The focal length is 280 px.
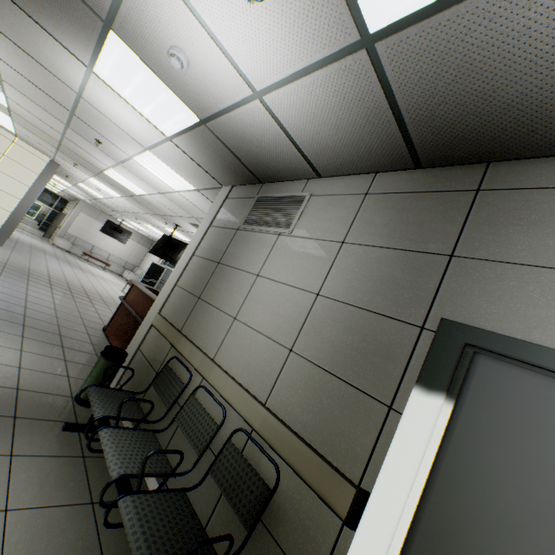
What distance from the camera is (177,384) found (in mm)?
2746

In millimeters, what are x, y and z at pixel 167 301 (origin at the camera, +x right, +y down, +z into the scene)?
(-1516, 329, 3834)

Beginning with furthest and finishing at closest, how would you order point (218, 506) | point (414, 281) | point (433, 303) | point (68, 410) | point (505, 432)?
point (68, 410) → point (218, 506) → point (414, 281) → point (433, 303) → point (505, 432)

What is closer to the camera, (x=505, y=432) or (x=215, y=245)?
(x=505, y=432)

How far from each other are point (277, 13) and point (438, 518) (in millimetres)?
2683

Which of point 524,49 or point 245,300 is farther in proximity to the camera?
point 245,300

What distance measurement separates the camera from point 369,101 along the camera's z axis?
1808 mm

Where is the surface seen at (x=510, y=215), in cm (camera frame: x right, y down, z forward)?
(134, -36, 160)

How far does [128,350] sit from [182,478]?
2.13 metres

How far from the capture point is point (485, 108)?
4.99 ft

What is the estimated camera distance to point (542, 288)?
1.36 metres

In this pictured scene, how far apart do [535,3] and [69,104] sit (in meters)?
5.48

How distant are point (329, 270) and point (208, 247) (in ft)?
6.83

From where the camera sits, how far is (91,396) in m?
2.46

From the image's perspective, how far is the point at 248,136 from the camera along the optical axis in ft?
9.21

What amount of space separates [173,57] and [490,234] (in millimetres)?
2599

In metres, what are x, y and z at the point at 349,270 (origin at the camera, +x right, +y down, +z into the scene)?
(0.56, -0.06, 2.14)

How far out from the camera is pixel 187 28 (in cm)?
196

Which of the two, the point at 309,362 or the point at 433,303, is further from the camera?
the point at 309,362

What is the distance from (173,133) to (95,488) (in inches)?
147

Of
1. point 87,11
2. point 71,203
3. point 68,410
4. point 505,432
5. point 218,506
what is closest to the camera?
point 505,432

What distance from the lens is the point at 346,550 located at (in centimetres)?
138

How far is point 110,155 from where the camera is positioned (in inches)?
225
